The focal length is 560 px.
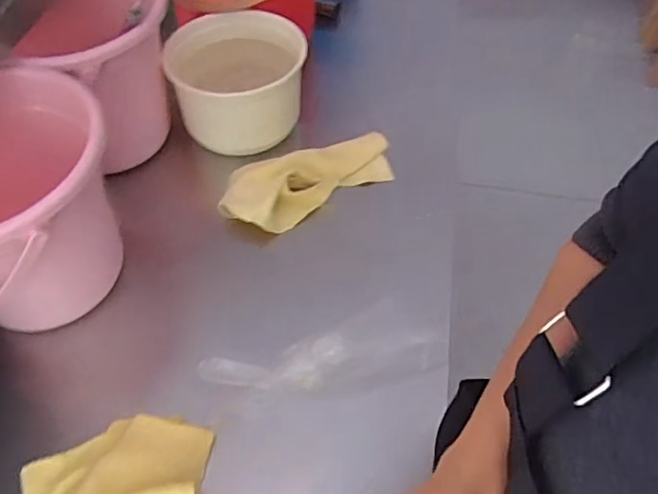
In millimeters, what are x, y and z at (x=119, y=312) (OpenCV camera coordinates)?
(-283, 88, 731)

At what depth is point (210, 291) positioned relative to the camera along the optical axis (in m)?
0.865

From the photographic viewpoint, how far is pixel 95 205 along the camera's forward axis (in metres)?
0.591

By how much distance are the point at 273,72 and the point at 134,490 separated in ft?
2.123

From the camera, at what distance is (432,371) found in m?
0.649

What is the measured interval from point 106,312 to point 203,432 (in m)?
0.238

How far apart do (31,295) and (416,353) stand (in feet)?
1.411

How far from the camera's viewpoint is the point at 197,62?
854 millimetres

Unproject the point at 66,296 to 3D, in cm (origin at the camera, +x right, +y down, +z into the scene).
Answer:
(-30.8, 5.8, 62.9)

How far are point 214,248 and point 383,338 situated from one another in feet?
1.108

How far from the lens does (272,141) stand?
85.6 cm

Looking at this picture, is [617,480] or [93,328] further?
[93,328]

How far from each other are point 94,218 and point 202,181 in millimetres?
269

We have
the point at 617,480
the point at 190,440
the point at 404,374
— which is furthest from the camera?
the point at 404,374

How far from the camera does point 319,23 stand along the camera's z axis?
3.623 ft

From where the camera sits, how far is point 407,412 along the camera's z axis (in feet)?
2.052

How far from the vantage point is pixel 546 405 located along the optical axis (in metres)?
0.227

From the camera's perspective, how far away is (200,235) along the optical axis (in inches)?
33.25

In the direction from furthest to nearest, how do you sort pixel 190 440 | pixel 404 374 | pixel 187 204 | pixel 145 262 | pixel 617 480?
pixel 187 204 → pixel 145 262 → pixel 404 374 → pixel 190 440 → pixel 617 480

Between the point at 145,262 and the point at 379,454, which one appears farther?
the point at 145,262

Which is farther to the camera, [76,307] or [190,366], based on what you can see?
[190,366]

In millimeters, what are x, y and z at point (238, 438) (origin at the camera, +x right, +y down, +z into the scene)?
(-97, 203, 592)

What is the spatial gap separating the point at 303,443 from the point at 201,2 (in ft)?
2.135
